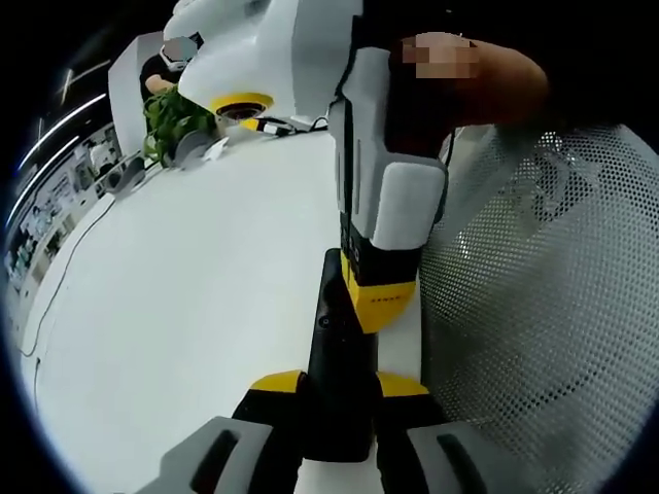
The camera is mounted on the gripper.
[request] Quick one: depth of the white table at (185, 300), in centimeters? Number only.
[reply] 15.4
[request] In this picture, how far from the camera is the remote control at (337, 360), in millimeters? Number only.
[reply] 109
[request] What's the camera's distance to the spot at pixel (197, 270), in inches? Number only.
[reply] 7.0
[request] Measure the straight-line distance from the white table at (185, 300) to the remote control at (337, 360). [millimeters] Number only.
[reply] 143
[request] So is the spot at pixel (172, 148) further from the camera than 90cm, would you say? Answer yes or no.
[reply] No
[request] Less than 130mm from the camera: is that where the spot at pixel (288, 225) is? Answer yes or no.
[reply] No
